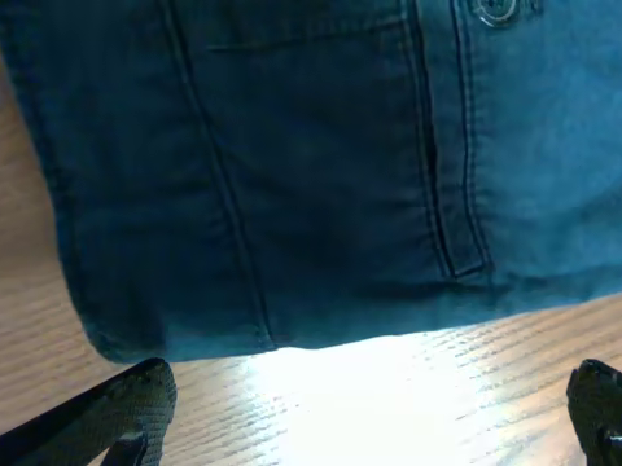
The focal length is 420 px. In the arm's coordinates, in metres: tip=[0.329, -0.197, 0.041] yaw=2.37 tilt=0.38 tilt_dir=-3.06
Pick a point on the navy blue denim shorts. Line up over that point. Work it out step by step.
Navy blue denim shorts: at (362, 168)
Spot straight below the gripper: (338, 315)
Offset right in the picture ≈ 0.008 m
Offset up in the picture ≈ 0.047 m
Picture right, in the arm's axes = (cos(yaw), sin(yaw)) = (cos(2.37), sin(2.37)) = (-0.717, 0.697)
Picture up, in the arm's axes = (-sin(yaw), cos(yaw)) = (-0.697, -0.717)
Move = offset right × picture right + offset up × picture up = 0.008 × (-0.717, 0.697) + 0.047 × (-0.697, -0.717) = (-0.038, -0.028) m
New position = tip + move = (0.329, -0.197) + (-0.038, -0.028) = (0.291, -0.225) m
Distance to move = √((-0.038)² + (-0.028)²) = 0.047 m
Already lined up (within 0.02 m)? 0.047 ≥ 0.02, so no
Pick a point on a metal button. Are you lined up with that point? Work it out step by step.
Metal button: at (494, 20)
Spot straight below the gripper: (338, 315)
Offset right in the picture ≈ 0.048 m
Offset up in the picture ≈ 0.093 m
Picture right, in the arm's axes = (cos(yaw), sin(yaw)) = (cos(2.37), sin(2.37)) = (-0.717, 0.697)
Picture up, in the arm's axes = (-sin(yaw), cos(yaw)) = (-0.697, -0.717)
Move = offset right × picture right + offset up × picture up = 0.048 × (-0.717, 0.697) + 0.093 × (-0.697, -0.717) = (-0.099, -0.033) m
New position = tip + move = (0.329, -0.197) + (-0.099, -0.033) = (0.230, -0.230) m
Distance to move = √((-0.099)² + (-0.033)²) = 0.104 m
Lined up (within 0.02 m)? 0.104 ≥ 0.02, so no
